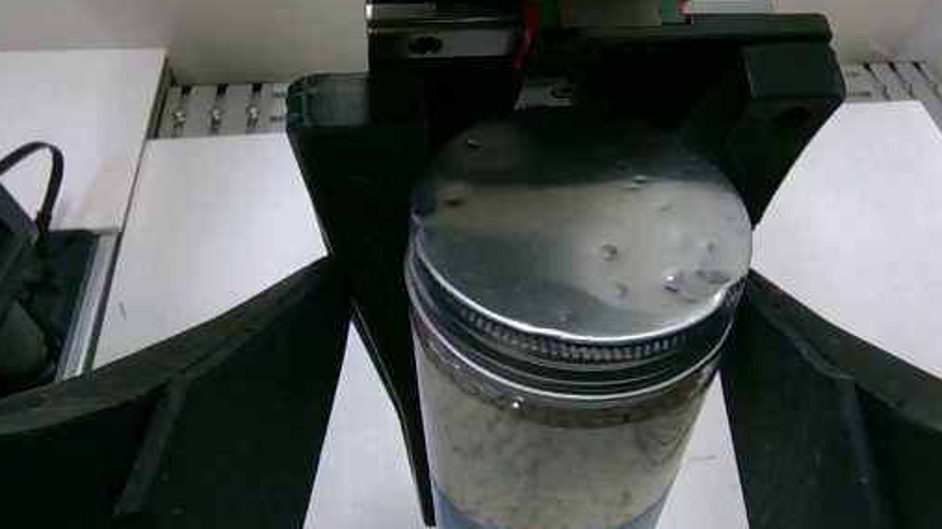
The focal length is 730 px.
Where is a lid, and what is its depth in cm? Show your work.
Location: (576, 260)
Edges: (414, 218), (740, 290)
Size in pixels = √((740 - 414)² + (290 - 218)²) = 334 px
Real size ≈ 5.2 cm
Depth = focal length × real size / size in pixels = 730 × 5.2 / 334 = 11.4 cm
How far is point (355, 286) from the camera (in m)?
0.148
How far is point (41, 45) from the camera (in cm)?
61.3
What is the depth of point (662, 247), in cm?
11.5
